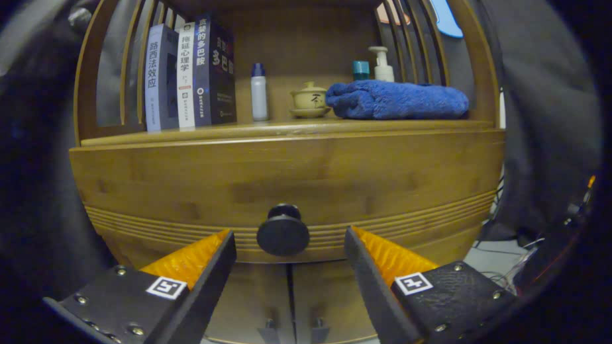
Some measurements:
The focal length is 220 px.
Question: How wide must the gripper open to fit around the round black knob (meters)? Format: JSON
Answer: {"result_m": 0.037}

Question: Is the folded blue towel or the pump bottle located at [381, 64] the nearer one? Format: JSON
Answer: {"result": "folded blue towel"}

